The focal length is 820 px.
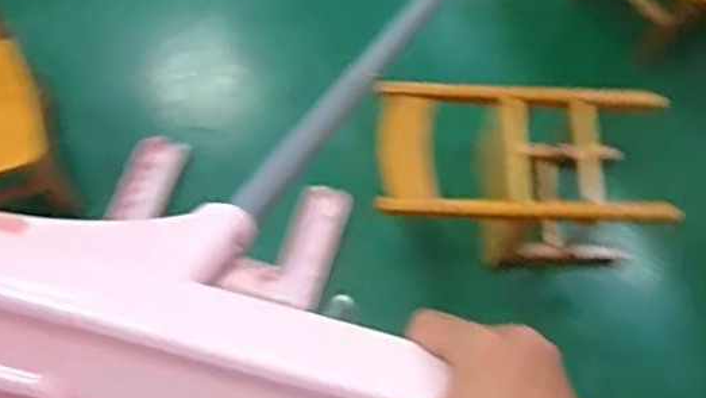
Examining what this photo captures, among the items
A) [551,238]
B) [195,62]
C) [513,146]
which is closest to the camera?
[513,146]

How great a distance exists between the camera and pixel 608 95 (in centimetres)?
149.0

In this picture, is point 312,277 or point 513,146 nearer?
point 513,146

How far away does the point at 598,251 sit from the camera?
1.708 m

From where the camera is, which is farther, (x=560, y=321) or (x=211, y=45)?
(x=211, y=45)

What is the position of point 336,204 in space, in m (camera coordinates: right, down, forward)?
(-0.033, 0.011, 1.703)

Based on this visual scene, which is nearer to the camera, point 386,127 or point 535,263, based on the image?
point 386,127

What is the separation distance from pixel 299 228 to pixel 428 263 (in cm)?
28.1

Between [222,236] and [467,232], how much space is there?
123.7 centimetres

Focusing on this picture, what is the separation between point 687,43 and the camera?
81.15 inches

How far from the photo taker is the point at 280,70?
6.630 ft

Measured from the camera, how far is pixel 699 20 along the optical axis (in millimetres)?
2020

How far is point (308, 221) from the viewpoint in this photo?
5.594ft

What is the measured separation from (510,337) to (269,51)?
170.0 cm

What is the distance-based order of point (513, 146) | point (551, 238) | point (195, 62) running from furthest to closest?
point (195, 62)
point (551, 238)
point (513, 146)

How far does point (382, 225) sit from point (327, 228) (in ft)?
0.377

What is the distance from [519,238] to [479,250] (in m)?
0.084

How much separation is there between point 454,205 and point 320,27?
82.0 centimetres

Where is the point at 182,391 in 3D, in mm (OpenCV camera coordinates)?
(-123, 140, 597)

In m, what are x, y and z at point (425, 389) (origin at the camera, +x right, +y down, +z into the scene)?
(0.036, 0.093, 0.397)

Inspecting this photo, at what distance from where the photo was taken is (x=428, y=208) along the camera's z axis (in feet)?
4.616

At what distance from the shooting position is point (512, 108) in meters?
1.512

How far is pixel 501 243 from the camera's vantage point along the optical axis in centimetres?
169.2
